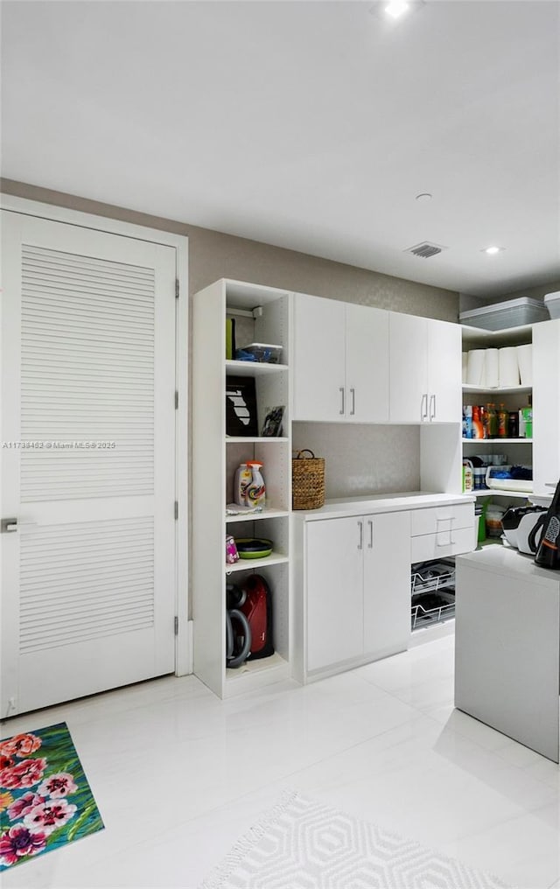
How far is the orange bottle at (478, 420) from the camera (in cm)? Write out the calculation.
Edges: (476, 405), (479, 439)
Physical size ~ 26.7 cm
Size in the image = sqrt((479 - 476)**2 + (439 - 405)**2) = 34 px
Focal length ~ 530 px
Depth = focal length * physical size / size in the image = 530 * 26.7 / 34 = 416.2 cm
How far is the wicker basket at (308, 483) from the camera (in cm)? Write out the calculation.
Edges: (308, 449), (308, 510)
Physical size ~ 35.3 cm
Size in the image = 510 - 449 = 61 px
Depth = focal length * physical size / size in the image = 530 * 35.3 / 61 = 306.7 cm
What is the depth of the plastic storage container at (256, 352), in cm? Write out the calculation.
Edges: (235, 351), (282, 355)
Physical size ~ 25.9 cm
Size in the image = sqrt((282 - 235)**2 + (355 - 351)**2) = 47 px
Depth = focal length * physical size / size in the image = 530 * 25.9 / 47 = 292.1 cm
